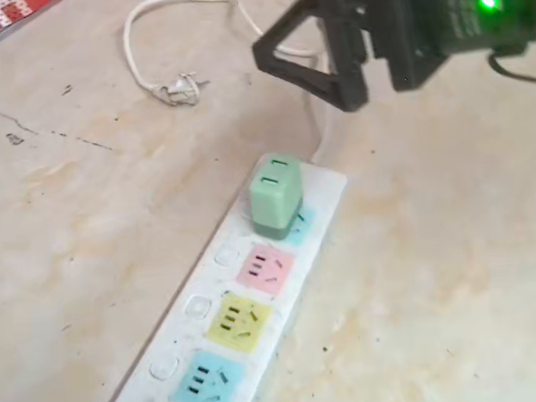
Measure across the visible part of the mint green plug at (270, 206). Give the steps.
Real size ≈ 5.7 cm
Edge pixels: (261, 234), (288, 156)
Apparent size = √((288 - 261)² + (234 - 156)²) = 83 px
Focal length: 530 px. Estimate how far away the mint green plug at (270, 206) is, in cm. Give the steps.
Distance = focal length × real size / apparent size = 530 × 5.7 / 83 = 36.4 cm
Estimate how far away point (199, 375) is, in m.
0.328
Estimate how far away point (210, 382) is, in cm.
32.5
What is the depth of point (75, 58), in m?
0.602
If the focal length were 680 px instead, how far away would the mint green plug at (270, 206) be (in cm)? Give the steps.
Distance = focal length × real size / apparent size = 680 × 5.7 / 83 = 46.7 cm
